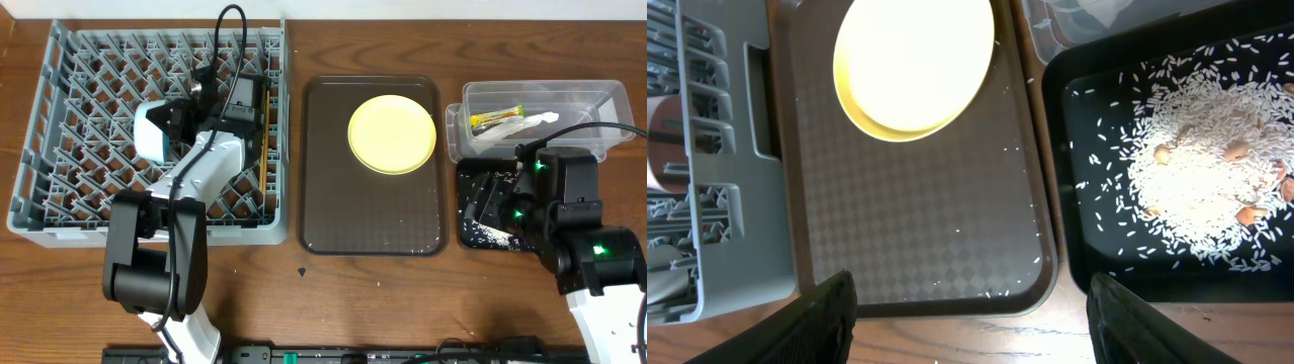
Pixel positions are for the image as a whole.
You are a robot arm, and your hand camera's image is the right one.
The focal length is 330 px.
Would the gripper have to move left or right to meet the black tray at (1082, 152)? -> right
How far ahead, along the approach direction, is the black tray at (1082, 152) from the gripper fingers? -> 0.186 m
